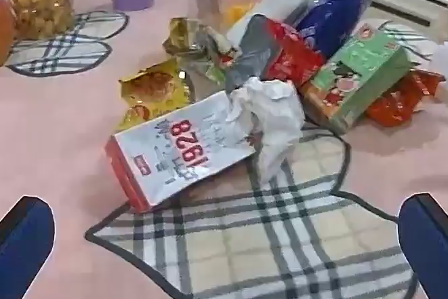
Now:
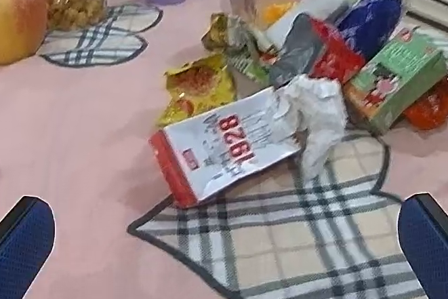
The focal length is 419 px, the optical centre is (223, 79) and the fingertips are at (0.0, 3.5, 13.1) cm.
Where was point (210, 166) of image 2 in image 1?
[162, 171]
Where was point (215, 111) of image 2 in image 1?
[167, 116]
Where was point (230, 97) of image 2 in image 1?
[185, 102]
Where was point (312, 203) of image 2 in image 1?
[268, 205]
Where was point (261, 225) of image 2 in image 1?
[217, 228]
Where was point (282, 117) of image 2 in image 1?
[235, 120]
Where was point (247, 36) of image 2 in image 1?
[208, 40]
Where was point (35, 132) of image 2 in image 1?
[0, 142]
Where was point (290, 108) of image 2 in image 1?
[242, 111]
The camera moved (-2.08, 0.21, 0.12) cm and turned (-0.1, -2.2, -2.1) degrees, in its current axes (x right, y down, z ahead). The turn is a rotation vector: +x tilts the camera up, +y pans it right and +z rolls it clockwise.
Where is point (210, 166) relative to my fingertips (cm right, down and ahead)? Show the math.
In image 1: (162, 171)
Lens distortion: small
Corrected for the turn = (162, 171) rotated by (0.1, 2.2, 2.1) degrees = (175, 168)
Shift in x = 175 - 210 = -35 px
Pixels from centre = 175 - 223 = -48 px
Depth = (focal length · move right - pixels from centre · move ahead) / shift = (419 · (-2.08) - (-48) · 0.12) / (-35) = (-871.52 - (-5.76)) / (-35) = -865.76 / (-35) = 24.7 cm
Right of the camera = (x - centre x) · depth / focal length = (210 - 223) · 24.7 / 419 = -0.8 cm
Down from the camera = (y - centre y) · depth / focal length = (166 - 79) · 24.7 / 419 = 5.1 cm
From the fingertips = (right, down, depth) - fingertips = (-0.8, 5.1, 24.7) - (0.0, 3.5, 13.1) = (-0.8, 1.6, 11.6) cm
Is that point where the fingertips would close? no
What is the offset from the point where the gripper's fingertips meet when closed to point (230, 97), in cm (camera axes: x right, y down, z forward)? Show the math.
In image 1: (185, 102)
Lens distortion: small
Corrected for the turn = (185, 102) rotated by (0.1, 2.2, 2.1) degrees = (200, 100)
Shift in x = 200 - 230 = -30 px
Pixels from centre = 200 - 223 = -23 px
Depth = (focal length · move right - pixels from centre · move ahead) / shift = (419 · (-2.08) - (-23) · 0.12) / (-30) = (-871.52 - (-2.76)) / (-30) = -868.76 / (-30) = 29.0 cm
Right of the camera = (x - centre x) · depth / focal length = (230 - 223) · 29.0 / 419 = 0.5 cm
Down from the camera = (y - centre y) · depth / focal length = (97 - 79) · 29.0 / 419 = 1.2 cm
From the fingertips = (right, down, depth) - fingertips = (0.5, 1.2, 29.0) - (0.0, 3.5, 13.1) = (0.5, -2.3, 15.9) cm
Is that point where the fingertips would close? no
